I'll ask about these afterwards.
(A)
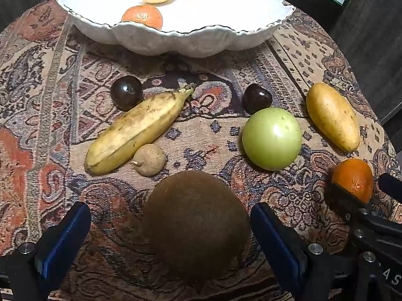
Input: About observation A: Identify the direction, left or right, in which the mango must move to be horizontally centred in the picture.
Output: left
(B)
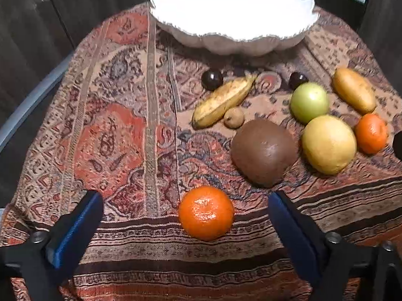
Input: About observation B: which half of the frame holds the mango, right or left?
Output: right
